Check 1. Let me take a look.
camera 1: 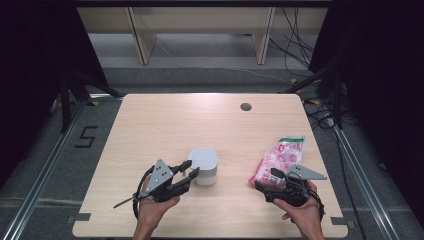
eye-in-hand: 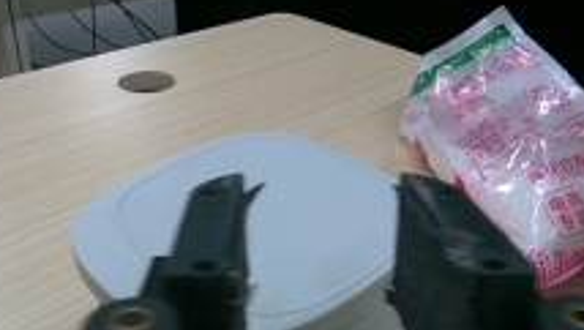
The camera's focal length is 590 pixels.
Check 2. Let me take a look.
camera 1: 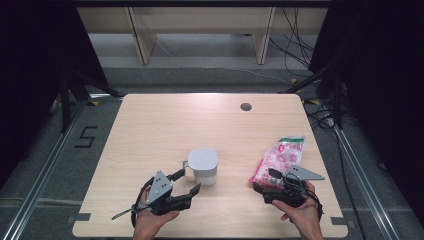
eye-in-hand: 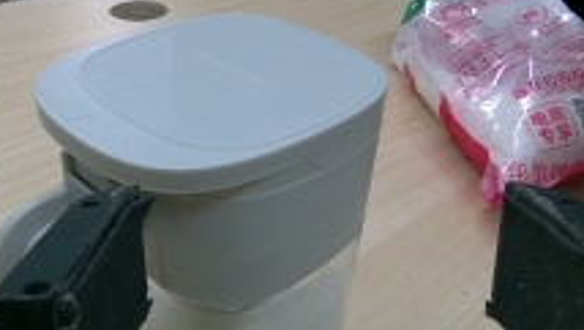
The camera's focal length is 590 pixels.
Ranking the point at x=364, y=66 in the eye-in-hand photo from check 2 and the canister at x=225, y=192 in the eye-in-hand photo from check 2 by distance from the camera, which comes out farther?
It's the point at x=364, y=66 in the eye-in-hand photo from check 2.
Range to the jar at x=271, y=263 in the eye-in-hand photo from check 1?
Depth: 13.9 centimetres.
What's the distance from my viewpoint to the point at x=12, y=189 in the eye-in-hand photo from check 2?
That's 29.3 centimetres.
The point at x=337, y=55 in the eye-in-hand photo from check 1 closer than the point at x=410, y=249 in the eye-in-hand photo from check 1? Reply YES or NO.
NO
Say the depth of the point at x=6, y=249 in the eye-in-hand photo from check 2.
About 13.5 centimetres from the camera.
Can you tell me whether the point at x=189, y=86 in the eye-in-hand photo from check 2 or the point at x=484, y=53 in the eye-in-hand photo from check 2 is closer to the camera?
The nearer one is the point at x=189, y=86 in the eye-in-hand photo from check 2.
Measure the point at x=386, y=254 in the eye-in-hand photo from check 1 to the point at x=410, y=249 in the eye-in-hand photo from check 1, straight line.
4.7 centimetres or so.
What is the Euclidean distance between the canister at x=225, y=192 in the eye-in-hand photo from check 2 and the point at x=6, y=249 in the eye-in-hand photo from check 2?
Looks like 5.3 centimetres.
